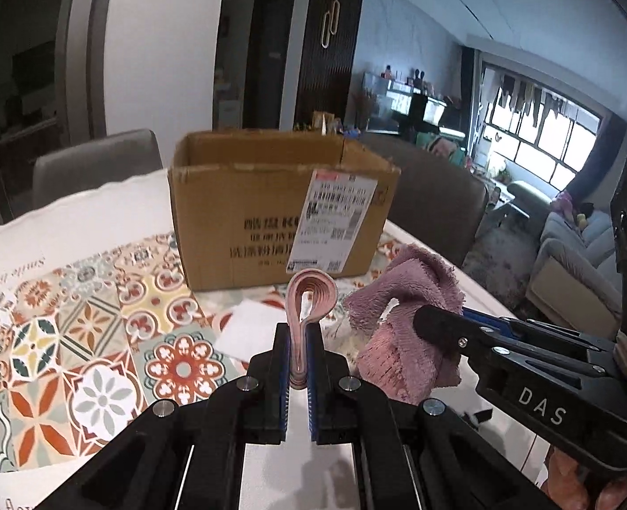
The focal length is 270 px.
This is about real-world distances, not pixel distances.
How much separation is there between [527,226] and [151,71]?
4059mm

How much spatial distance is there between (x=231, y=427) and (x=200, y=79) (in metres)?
1.510

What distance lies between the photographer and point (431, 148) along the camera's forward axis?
4.034 ft

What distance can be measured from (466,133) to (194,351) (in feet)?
16.269

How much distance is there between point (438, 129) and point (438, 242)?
11.173 ft

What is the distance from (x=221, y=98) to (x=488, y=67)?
442.3 cm

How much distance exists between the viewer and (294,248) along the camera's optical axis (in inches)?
11.40

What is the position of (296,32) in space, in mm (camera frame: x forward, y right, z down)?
(1960, -125, -2139)

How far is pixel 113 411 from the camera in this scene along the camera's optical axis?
15.9cm

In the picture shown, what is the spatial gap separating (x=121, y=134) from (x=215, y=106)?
9.935 feet

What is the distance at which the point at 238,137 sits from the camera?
0.325 meters

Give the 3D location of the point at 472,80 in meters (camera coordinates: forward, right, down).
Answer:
(3.258, 2.694, -2.902)

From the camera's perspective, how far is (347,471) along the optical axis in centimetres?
16.4

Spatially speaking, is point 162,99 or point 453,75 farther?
point 453,75

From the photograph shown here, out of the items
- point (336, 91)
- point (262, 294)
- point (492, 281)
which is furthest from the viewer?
point (336, 91)

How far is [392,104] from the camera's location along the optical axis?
2.942 meters

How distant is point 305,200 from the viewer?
256 millimetres

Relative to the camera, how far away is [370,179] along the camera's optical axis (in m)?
0.263

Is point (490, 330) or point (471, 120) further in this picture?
point (471, 120)

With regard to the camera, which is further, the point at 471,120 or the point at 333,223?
the point at 471,120

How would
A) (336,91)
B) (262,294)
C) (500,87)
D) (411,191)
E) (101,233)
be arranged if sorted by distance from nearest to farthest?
(262,294) < (101,233) < (411,191) < (336,91) < (500,87)

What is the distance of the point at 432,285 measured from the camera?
0.512ft

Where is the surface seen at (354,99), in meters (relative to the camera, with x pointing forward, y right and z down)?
(2.635, 0.469, -1.714)
